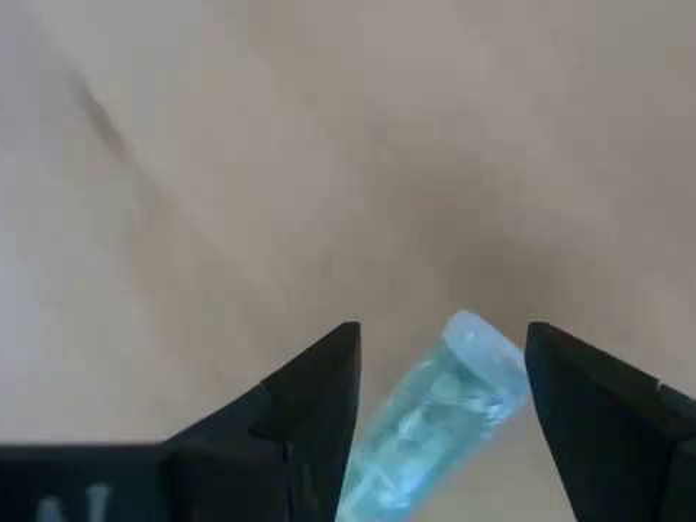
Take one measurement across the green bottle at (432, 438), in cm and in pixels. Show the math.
True size ≈ 2.7 cm
Edge pixels: (387, 402), (460, 460)
Size in pixels = √((460 − 387)² + (460 − 402)²) = 93 px
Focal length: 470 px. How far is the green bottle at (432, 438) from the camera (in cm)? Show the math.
Depth = focal length × true size / size in pixels = 470 × 2.7 / 93 = 13.6 cm
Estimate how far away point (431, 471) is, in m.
0.136
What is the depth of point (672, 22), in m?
0.123
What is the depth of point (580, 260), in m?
0.131
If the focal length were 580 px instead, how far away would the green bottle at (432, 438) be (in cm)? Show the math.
Depth = focal length × true size / size in pixels = 580 × 2.7 / 93 = 16.8 cm
